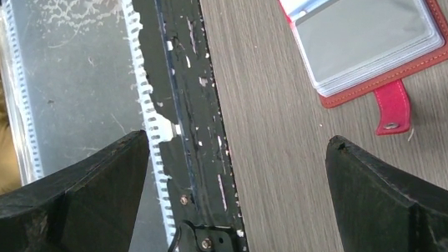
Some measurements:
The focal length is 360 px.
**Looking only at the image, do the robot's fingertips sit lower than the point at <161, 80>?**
yes

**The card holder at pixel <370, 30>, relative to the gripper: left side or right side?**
right

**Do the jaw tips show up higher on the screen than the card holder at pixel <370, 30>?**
no

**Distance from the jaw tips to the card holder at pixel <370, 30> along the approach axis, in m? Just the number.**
0.115

